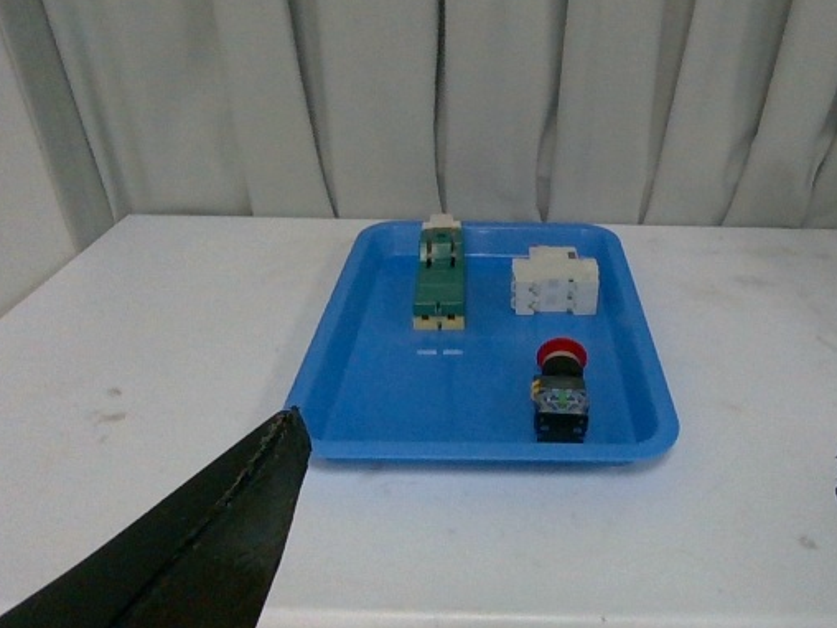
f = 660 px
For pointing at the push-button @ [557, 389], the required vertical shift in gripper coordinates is down.
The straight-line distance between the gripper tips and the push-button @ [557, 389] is 35.8 centimeters.
